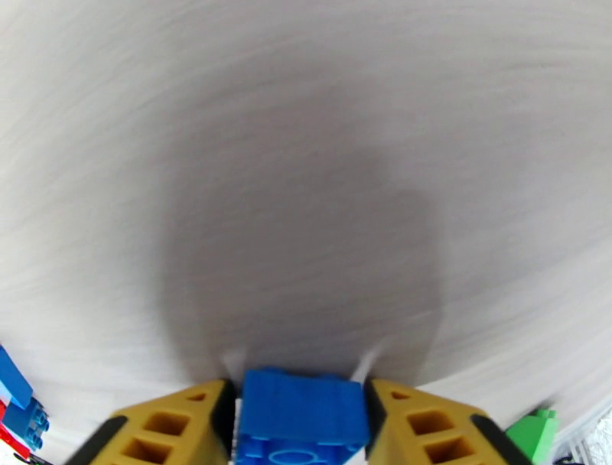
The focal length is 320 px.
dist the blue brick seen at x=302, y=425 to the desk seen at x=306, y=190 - 2.1 in
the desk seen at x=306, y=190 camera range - 2.2 in
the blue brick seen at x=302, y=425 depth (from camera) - 2.6 in
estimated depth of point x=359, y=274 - 2.6 in
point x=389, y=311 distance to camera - 2.8 in
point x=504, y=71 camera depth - 1.7 in
